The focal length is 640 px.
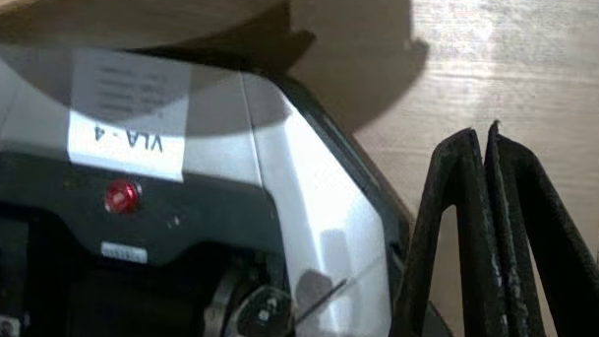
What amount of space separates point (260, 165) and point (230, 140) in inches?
1.25

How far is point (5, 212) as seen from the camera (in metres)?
0.637

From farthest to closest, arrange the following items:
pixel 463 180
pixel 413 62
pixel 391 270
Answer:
pixel 413 62
pixel 391 270
pixel 463 180

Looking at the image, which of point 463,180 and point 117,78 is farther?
point 117,78

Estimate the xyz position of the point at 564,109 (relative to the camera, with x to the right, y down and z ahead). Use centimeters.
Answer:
(31.0, -6.9, 70.7)

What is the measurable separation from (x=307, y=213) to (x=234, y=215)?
6.5 centimetres

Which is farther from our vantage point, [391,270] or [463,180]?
[391,270]

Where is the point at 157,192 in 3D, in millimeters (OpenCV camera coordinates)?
(-119, 21, 575)

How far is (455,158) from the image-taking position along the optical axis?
114 millimetres

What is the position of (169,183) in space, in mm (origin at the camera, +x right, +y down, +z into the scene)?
(-108, 13, 570)

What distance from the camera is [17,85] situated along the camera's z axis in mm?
592

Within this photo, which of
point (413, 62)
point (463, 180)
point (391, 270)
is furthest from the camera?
point (413, 62)

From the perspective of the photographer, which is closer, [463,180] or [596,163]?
[463,180]

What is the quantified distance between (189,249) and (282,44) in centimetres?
31.0

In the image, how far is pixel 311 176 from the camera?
0.535 m

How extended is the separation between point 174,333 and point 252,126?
0.230 metres

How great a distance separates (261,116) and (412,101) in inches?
10.78

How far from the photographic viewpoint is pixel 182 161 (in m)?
0.560

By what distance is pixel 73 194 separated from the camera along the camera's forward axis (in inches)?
23.54

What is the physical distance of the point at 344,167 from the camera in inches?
20.81

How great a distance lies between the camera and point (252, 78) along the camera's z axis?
536mm

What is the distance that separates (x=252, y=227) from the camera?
1.833ft

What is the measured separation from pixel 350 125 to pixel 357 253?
0.893 ft
